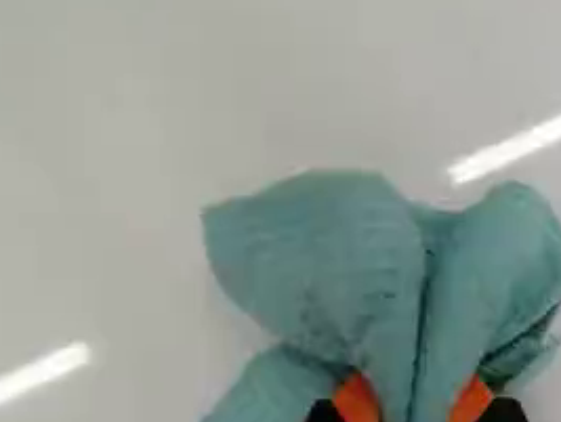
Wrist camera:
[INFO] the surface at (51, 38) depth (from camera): 32 centimetres
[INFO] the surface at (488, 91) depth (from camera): 25 centimetres
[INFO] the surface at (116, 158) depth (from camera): 28 centimetres
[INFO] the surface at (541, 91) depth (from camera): 24 centimetres
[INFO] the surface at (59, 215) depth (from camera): 27 centimetres
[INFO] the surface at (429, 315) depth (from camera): 14 centimetres
